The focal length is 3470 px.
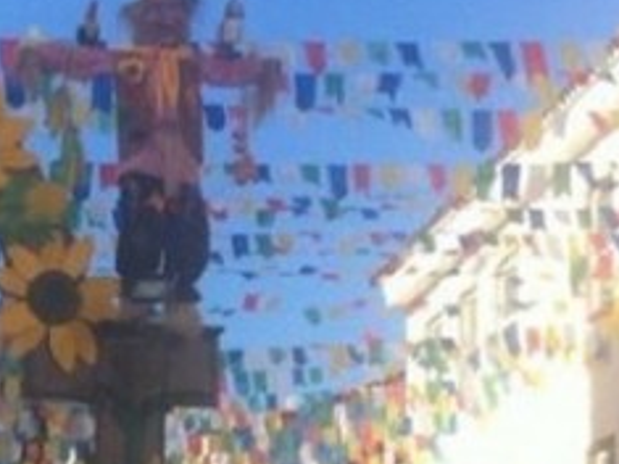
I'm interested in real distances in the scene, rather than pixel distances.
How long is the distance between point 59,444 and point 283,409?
1155 cm

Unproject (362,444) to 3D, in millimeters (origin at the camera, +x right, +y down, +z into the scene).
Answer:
(359, 1452, 23934)

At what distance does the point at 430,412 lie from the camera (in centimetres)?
2376

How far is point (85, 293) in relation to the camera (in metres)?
9.27

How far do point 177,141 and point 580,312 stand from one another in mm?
15721

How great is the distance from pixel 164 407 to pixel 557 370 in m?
21.1

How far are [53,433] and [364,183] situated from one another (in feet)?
8.95

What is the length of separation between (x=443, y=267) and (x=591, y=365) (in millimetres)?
1559

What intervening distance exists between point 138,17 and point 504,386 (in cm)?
1425

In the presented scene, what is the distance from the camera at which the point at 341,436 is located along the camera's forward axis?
941 inches

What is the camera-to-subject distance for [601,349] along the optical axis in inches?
1088

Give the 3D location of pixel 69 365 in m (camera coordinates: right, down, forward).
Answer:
(-0.63, 0.35, 9.19)

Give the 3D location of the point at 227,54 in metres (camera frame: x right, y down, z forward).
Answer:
(-0.26, -0.56, 10.94)

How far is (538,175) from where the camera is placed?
22.3 m

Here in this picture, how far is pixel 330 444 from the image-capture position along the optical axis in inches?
949

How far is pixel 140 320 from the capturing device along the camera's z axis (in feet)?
30.7

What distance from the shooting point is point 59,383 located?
927 centimetres

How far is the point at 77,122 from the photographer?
35.0 ft
